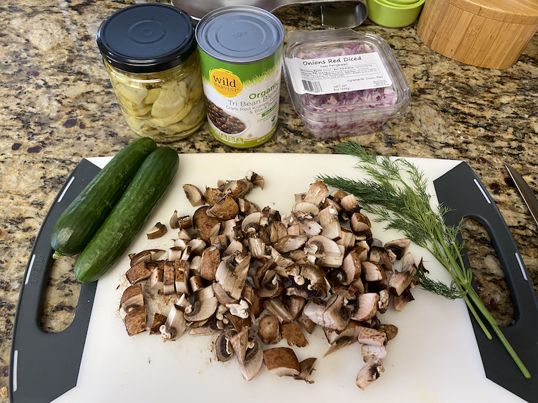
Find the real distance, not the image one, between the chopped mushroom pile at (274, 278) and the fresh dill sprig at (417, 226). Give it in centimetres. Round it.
Just about 13 cm.
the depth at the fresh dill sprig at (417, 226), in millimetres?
Roughly 466 mm.
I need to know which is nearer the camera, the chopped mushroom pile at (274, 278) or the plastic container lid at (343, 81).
Looks like the chopped mushroom pile.
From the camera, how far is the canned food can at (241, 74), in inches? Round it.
Looks like 17 in.
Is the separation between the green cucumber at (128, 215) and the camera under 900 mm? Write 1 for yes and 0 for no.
1
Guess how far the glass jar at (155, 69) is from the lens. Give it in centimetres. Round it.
It's 44 cm away.
